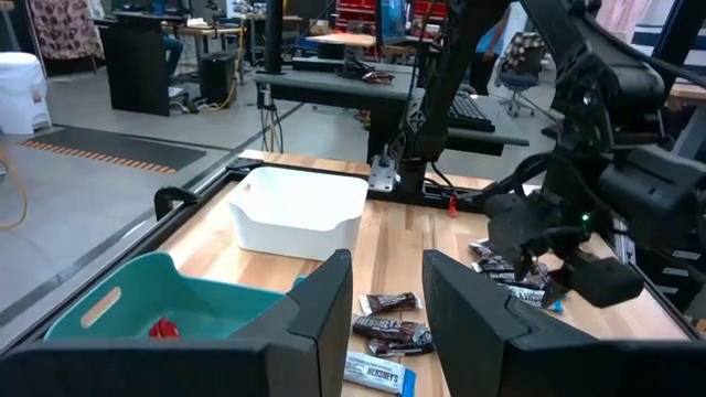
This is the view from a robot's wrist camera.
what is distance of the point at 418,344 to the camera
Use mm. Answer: 387 mm
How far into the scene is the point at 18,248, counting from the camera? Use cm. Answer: 178.9 cm
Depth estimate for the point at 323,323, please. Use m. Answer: 0.062 m
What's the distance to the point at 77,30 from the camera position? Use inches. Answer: 179.0 in
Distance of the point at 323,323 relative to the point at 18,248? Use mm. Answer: 2436 mm
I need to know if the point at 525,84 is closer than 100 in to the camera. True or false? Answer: false
